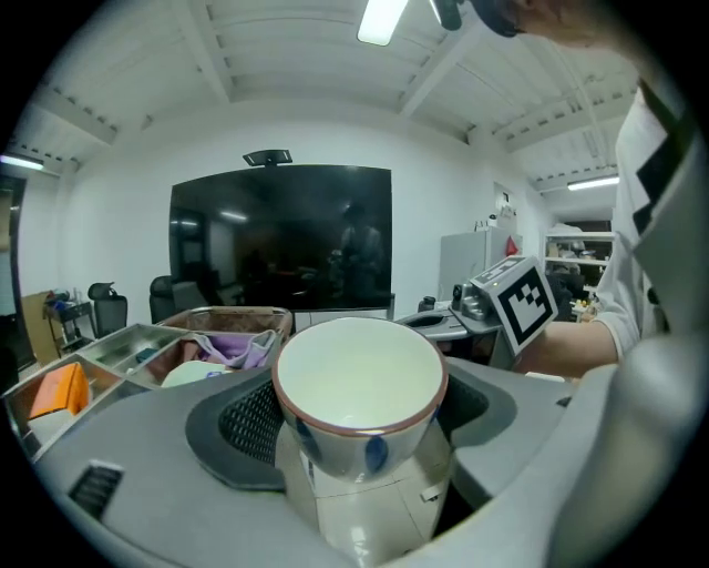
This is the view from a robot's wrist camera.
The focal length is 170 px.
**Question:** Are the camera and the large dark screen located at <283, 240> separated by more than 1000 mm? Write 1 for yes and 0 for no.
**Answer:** 0

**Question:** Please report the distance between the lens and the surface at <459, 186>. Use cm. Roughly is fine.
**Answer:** 149 cm.

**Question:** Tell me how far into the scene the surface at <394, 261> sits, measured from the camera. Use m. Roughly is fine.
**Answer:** 1.41 m.

